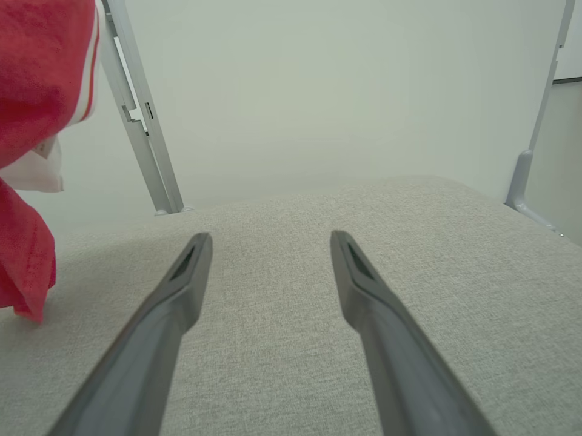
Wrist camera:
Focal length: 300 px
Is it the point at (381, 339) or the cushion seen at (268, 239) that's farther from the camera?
cushion seen at (268, 239)
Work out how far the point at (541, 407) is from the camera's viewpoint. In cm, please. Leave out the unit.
18.5
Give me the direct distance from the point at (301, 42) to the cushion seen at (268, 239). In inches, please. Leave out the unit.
19.3
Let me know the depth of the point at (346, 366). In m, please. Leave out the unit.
0.212
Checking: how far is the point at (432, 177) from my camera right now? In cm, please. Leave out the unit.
51.0
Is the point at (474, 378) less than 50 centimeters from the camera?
Yep.
